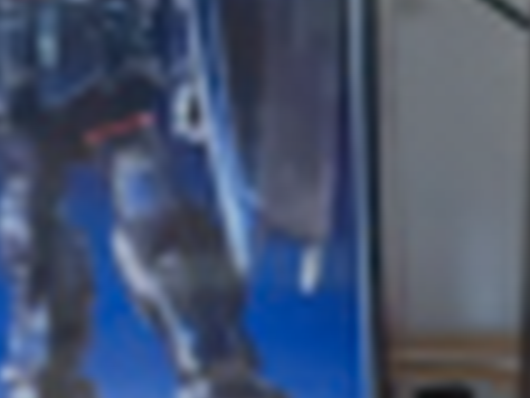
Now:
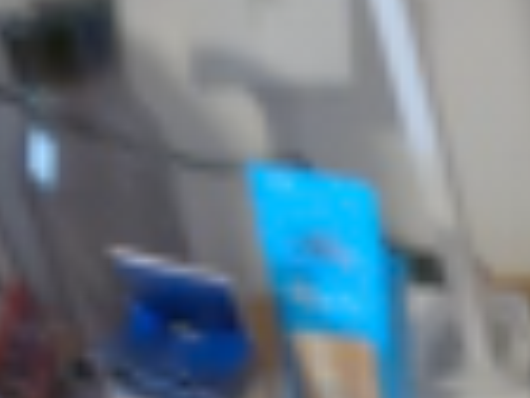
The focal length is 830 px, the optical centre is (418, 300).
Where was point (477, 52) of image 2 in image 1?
out of view
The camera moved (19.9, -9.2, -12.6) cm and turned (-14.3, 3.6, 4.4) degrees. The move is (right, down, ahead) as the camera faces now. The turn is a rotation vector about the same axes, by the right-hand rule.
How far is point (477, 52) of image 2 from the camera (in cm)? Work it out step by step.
Match in image 1: out of view, so can't triangulate
Estimated depth: about 48.8 cm
